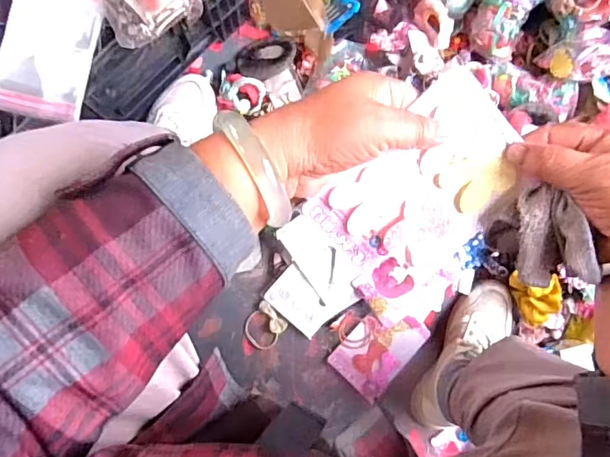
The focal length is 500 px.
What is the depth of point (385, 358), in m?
0.758
